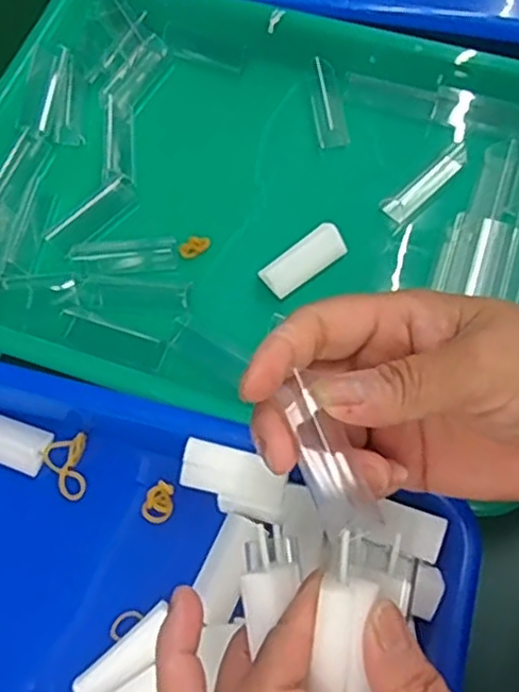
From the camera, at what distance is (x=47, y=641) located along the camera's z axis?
32.1 cm

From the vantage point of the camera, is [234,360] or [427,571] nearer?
[427,571]

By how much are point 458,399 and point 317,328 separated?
5.1 cm

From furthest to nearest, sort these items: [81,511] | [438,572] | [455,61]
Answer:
[455,61], [81,511], [438,572]

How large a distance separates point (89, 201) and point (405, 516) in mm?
240

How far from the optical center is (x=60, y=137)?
413 mm

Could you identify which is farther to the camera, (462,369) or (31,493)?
(31,493)

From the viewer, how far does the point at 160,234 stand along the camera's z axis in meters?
0.387

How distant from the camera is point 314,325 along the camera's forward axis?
0.241 m

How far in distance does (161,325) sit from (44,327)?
0.059 metres

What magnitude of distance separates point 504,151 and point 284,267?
0.145m

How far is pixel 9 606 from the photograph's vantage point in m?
0.326

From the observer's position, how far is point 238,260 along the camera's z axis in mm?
383

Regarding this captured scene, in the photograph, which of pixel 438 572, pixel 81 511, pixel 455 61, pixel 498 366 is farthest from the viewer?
pixel 455 61

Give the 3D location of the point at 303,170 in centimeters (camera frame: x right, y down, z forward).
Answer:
(2.5, -10.1, 40.5)

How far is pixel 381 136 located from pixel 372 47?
52 mm

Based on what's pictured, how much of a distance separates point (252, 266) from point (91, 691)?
209 mm

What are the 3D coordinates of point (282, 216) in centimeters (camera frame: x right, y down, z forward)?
(1.3, -7.3, 39.4)

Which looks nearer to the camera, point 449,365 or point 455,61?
point 449,365

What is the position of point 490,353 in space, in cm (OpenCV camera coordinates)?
(7.3, 0.2, 22.6)

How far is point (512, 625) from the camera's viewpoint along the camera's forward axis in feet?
1.045

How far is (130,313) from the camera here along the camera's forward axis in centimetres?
36.5

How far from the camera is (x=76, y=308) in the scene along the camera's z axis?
0.367 m
